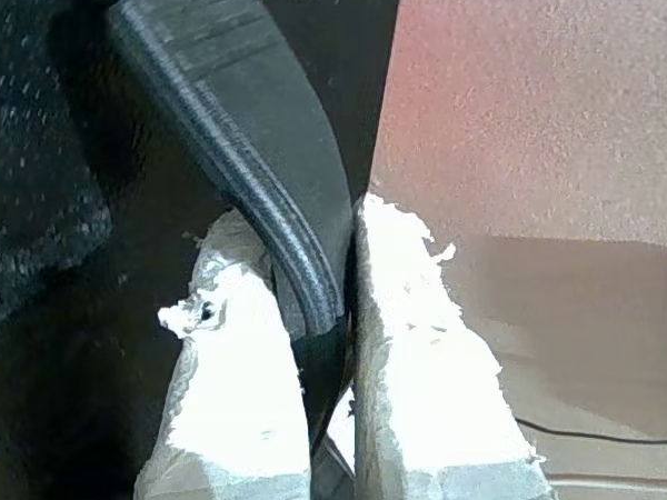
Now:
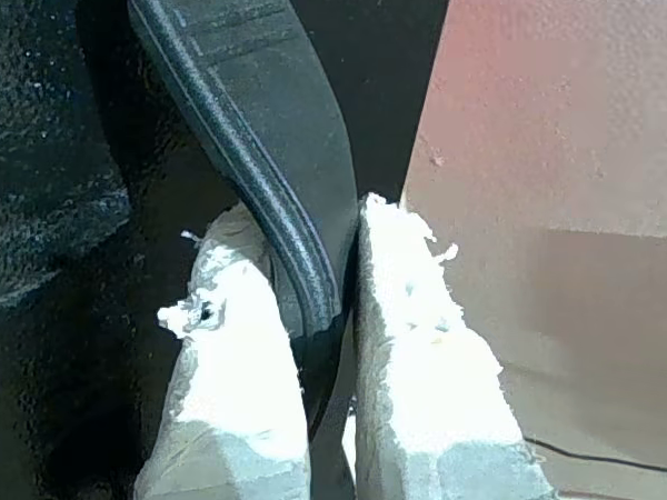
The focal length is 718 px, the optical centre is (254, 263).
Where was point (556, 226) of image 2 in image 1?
[499, 233]
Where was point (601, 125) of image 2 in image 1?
[526, 146]
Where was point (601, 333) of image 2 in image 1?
[557, 322]
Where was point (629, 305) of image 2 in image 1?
[579, 297]
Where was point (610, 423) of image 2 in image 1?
[579, 395]
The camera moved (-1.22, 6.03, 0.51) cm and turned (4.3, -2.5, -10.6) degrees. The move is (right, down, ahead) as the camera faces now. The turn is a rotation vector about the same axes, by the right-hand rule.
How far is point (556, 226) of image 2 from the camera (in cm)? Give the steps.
In image 1: (499, 233)
Lens distortion: small
With the camera's turn undone = (499, 233) rotated by (-4.3, 2.5, 10.6) degrees = (531, 336)
Parallax in y = 336 − 226 = 110 px
Pixels from centre = 336 − 263 = 73 px
Depth = (focal length × move down − pixels from centre × move ahead) / parallax = (718 × 6.03 − 73 × 0.51) / 110 = (4329.54 − 37.23) / 110 = 4292.31 / 110 = 39.0 cm
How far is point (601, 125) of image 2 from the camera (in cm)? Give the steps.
In image 1: (526, 146)
Lens distortion: small
With the camera's turn undone = (526, 146) rotated by (-4.3, 2.5, 10.6) degrees = (573, 254)
Parallax in y = 254 − 125 = 129 px
Pixels from centre = 254 − 263 = -9 px
Depth = (focal length × move down − pixels from centre × move ahead) / parallax = (718 × 6.03 − (-9) × 0.51) / 129 = (4329.54 − (-4.59)) / 129 = 4334.13 / 129 = 33.6 cm
